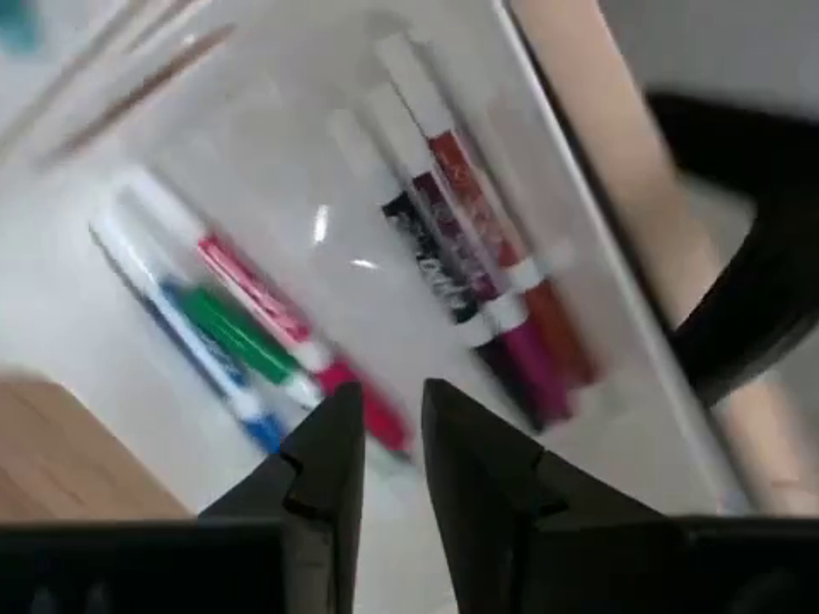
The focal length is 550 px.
After a pan to centre the green marker at column 222, row 321 that stops halfway, on which side of centre does the green marker at column 222, row 321 remain, left or right?
=> left
Is more or less of the green marker at column 222, row 321 found on the photo's right half than on its left half?
=> less
